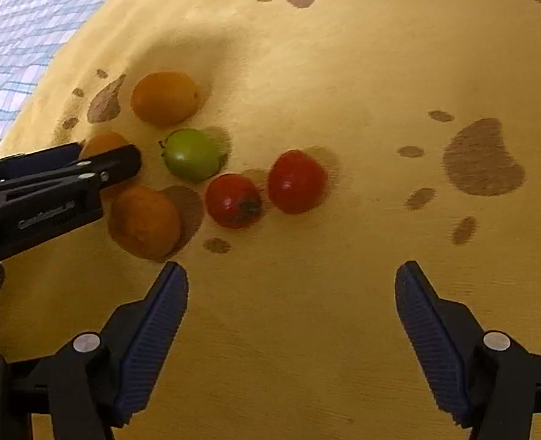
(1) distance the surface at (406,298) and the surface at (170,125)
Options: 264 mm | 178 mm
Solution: 178 mm
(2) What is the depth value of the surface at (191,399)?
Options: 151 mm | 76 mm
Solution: 151 mm
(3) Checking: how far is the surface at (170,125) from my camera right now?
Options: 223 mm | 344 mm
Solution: 223 mm
